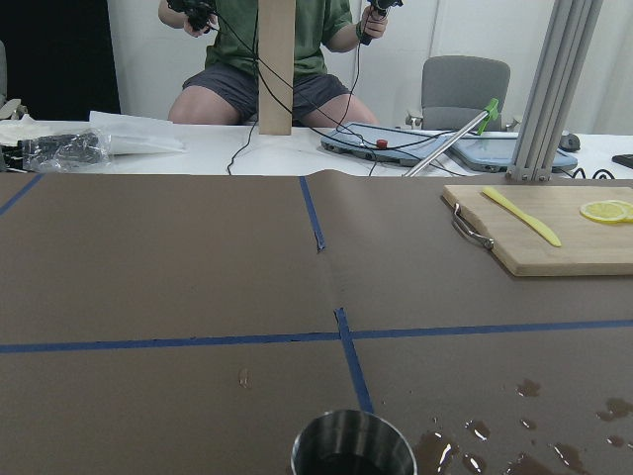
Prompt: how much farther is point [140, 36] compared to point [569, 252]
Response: The extra depth of point [140, 36] over point [569, 252] is 1761 mm.

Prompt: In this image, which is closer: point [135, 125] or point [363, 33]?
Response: In the comparison between point [135, 125] and point [363, 33], the closer to the camera is point [135, 125].

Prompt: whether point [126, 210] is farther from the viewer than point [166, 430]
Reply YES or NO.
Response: YES

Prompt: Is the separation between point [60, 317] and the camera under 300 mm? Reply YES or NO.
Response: NO

